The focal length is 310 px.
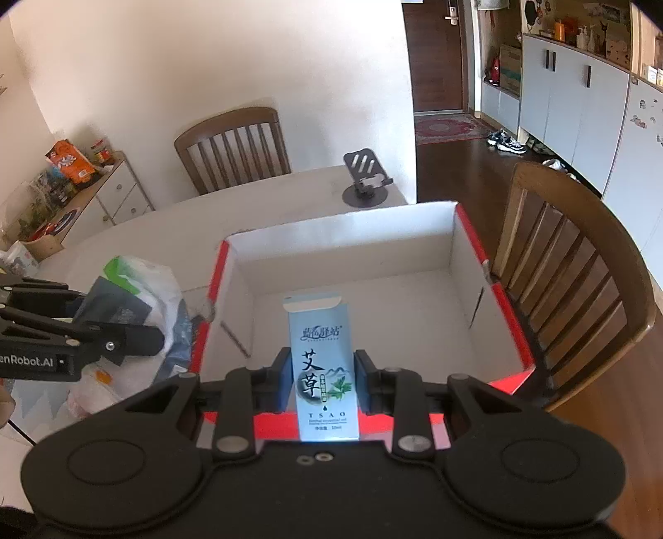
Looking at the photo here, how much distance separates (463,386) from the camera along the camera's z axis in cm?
7.9

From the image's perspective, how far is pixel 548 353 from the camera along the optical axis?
58.0 centimetres

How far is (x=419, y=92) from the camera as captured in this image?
2.425 meters

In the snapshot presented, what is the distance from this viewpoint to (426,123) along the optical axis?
7.996 ft

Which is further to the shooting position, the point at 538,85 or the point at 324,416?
the point at 538,85

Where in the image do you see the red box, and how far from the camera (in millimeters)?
(514, 332), 216 millimeters

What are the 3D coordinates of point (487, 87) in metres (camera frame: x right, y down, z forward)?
(1.476, -1.782, 2.098)

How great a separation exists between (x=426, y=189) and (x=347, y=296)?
1.632 meters

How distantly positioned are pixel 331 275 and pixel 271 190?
0.309 metres

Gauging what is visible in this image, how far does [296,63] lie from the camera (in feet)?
3.179

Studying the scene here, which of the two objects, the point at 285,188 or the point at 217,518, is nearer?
the point at 217,518

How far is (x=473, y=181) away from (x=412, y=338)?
1.840m

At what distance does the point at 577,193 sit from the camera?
433 millimetres

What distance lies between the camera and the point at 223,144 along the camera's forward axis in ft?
3.870

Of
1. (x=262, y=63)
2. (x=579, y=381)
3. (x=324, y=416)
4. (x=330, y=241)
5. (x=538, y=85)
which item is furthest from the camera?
(x=538, y=85)

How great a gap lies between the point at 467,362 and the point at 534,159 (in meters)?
2.379

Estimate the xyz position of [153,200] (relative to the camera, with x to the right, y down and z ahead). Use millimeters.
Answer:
(-856, -417, 1339)

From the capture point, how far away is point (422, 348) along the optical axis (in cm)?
33.7

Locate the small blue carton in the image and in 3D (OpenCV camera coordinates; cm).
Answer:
(323, 373), at (0.0, 4.0, 13.4)
